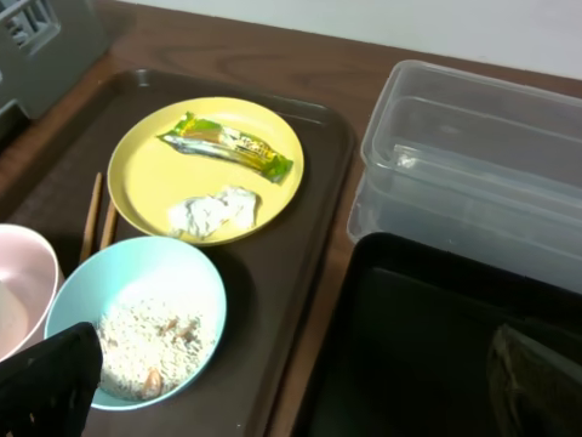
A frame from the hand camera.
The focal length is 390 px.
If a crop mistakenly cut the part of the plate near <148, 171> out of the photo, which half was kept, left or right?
right
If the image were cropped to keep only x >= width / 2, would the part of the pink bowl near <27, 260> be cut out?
yes
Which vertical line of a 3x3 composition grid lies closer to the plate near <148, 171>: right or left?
left
